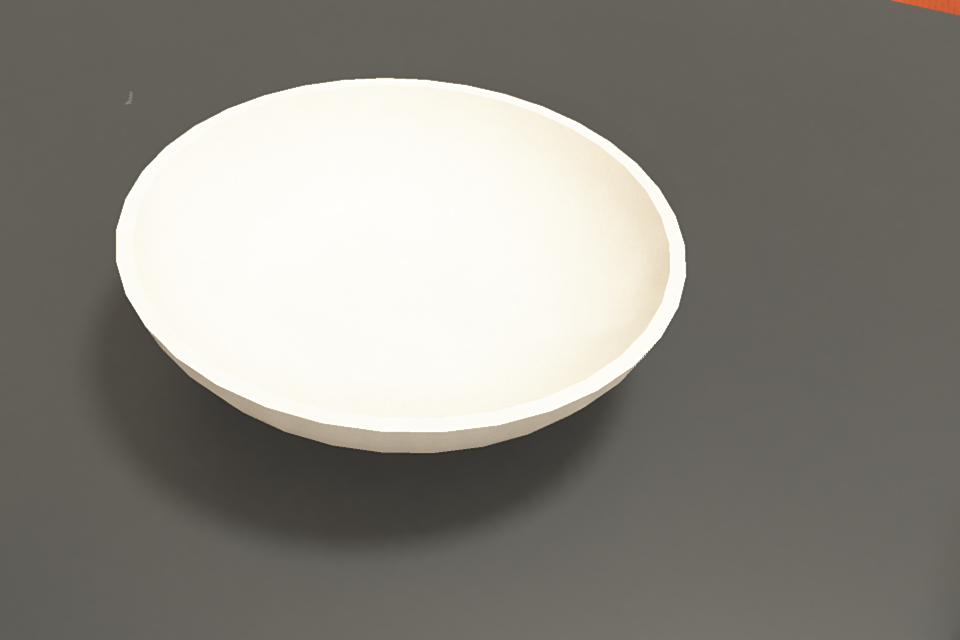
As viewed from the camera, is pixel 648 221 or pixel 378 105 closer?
pixel 648 221

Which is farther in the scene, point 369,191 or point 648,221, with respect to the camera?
point 369,191

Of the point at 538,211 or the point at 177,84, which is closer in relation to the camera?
the point at 538,211

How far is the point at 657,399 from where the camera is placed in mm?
222

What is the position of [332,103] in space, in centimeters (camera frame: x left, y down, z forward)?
(3.4, -4.9, 24.9)

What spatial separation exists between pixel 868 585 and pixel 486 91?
0.441 feet

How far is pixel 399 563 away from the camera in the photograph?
18.8cm

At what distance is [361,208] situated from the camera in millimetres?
251

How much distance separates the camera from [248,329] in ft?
0.72

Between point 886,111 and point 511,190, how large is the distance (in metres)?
0.13

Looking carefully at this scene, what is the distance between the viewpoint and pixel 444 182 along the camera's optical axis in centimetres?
25.5

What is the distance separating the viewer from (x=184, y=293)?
21.4 centimetres

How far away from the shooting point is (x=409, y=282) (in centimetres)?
23.7

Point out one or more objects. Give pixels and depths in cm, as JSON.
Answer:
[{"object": "bowl", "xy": [400, 263], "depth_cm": 24.1}]

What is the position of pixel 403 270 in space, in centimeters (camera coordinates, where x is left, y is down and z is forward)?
(1.7, -1.1, 24.0)

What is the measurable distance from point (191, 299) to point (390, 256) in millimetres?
47

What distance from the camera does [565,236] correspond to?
0.24 meters

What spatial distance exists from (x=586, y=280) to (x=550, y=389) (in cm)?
3.4
